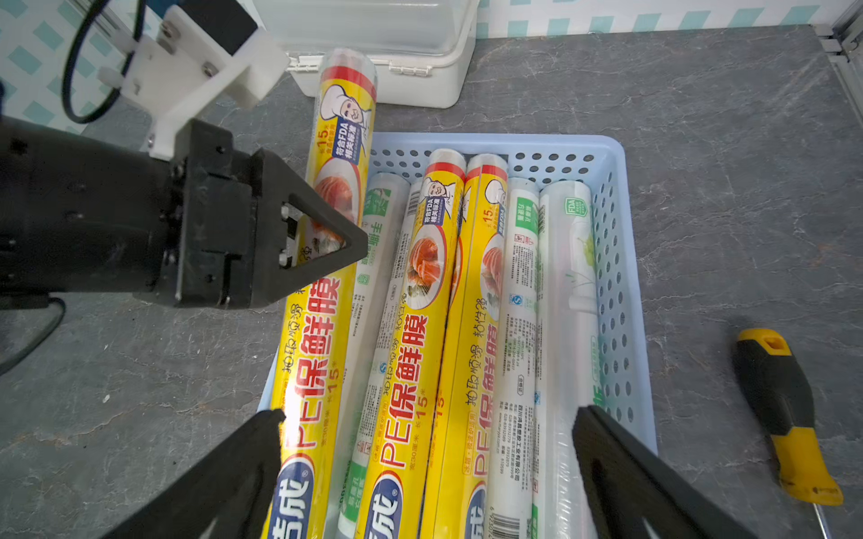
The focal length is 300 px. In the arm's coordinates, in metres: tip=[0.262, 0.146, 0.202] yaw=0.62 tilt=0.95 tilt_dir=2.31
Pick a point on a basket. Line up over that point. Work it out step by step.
Basket: pixel (544, 158)
Going straight down, the gripper lands at: (454, 432)
Error right in the image ≈ 0.093 m
Error up in the image ≈ 0.218 m
Image right, in the arm's axes = (cos(yaw), sin(yaw)) = (cos(0.62), sin(0.62)) = (0.814, 0.581)
Image up, in the arm's axes = (-sin(yaw), cos(yaw)) = (-0.581, 0.814)
Move = error right × image right + error up × image up = 0.093 × (0.814, 0.581) + 0.218 × (-0.581, 0.814) = (-0.051, 0.231) m
Goal = tip + move = (0.262, 0.146) + (-0.051, 0.231) = (0.211, 0.377) m
Distance to move = √((-0.051)² + 0.231²) = 0.237 m
Lined up before moving (within 0.02 m)? 0.237 ≥ 0.02, so no
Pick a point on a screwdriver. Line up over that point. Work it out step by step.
Screwdriver: pixel (777, 391)
Going straight down, the gripper lands at: (454, 432)
Error right in the image ≈ 0.233 m
Error up in the image ≈ 0.027 m
Image right, in the arm's axes = (cos(yaw), sin(yaw)) = (cos(0.62), sin(0.62)) = (0.814, 0.581)
Image up, in the arm's axes = (-sin(yaw), cos(yaw)) = (-0.581, 0.814)
Move = error right × image right + error up × image up = 0.233 × (0.814, 0.581) + 0.027 × (-0.581, 0.814) = (0.174, 0.157) m
Goal = tip + move = (0.262, 0.146) + (0.174, 0.157) = (0.436, 0.303) m
Distance to move = √(0.174² + 0.157²) = 0.234 m
Lined up before moving (within 0.02 m)? 0.234 ≥ 0.02, so no
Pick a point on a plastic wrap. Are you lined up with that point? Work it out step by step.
Plastic wrap: pixel (567, 360)
Going straight down, the gripper lands at: (454, 432)
Error right in the image ≈ 0.088 m
Error up in the image ≈ 0.047 m
Image right, in the arm's axes = (cos(yaw), sin(yaw)) = (cos(0.62), sin(0.62)) = (0.814, 0.581)
Image up, in the arm's axes = (-sin(yaw), cos(yaw)) = (-0.581, 0.814)
Move = error right × image right + error up × image up = 0.088 × (0.814, 0.581) + 0.047 × (-0.581, 0.814) = (0.044, 0.089) m
Goal = tip + move = (0.262, 0.146) + (0.044, 0.089) = (0.306, 0.235) m
Distance to move = √(0.044² + 0.089²) = 0.099 m
Lined up (within 0.02 m)? 0.099 ≥ 0.02, so no
